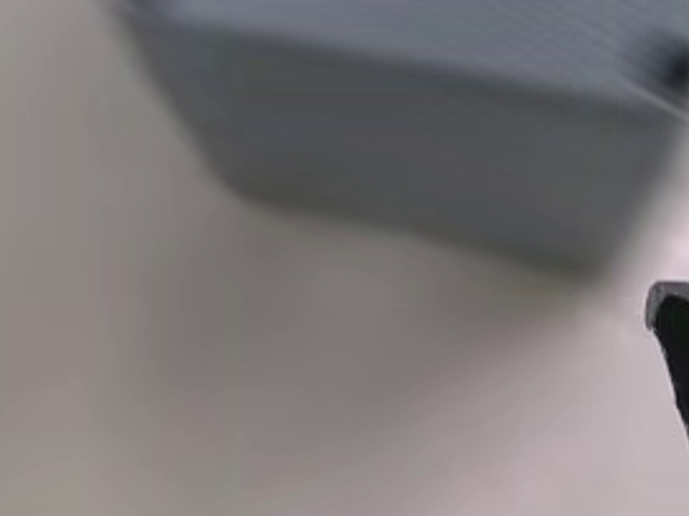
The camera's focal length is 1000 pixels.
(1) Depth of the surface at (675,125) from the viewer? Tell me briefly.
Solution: In this image, the depth of the surface at (675,125) is roughly 11.0 cm.
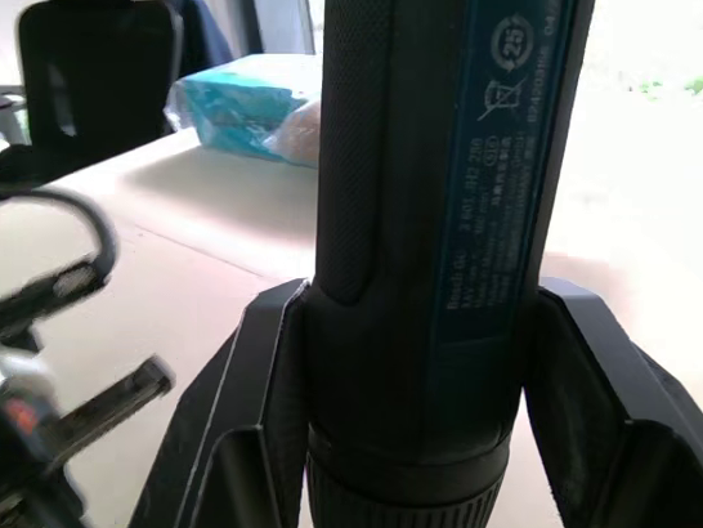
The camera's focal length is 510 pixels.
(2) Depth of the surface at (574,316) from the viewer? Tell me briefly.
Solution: In this image, the depth of the surface at (574,316) is roughly 7.0 cm.
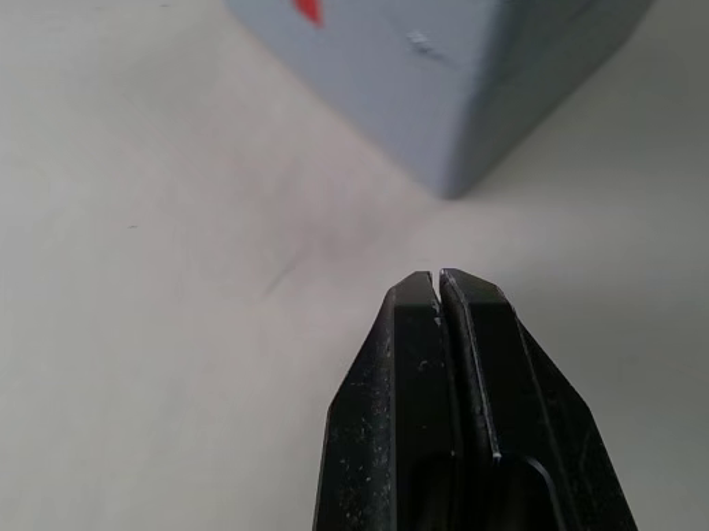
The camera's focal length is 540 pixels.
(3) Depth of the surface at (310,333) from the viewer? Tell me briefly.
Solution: In this image, the depth of the surface at (310,333) is roughly 10.9 cm.
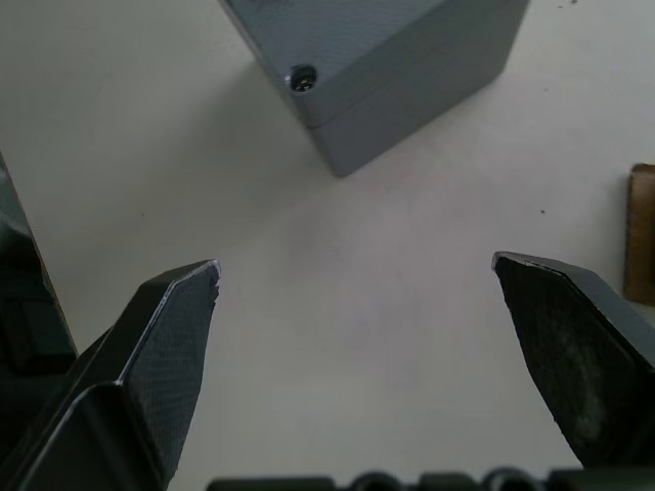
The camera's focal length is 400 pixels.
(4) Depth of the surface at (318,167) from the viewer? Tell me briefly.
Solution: In this image, the depth of the surface at (318,167) is roughly 15.7 cm.
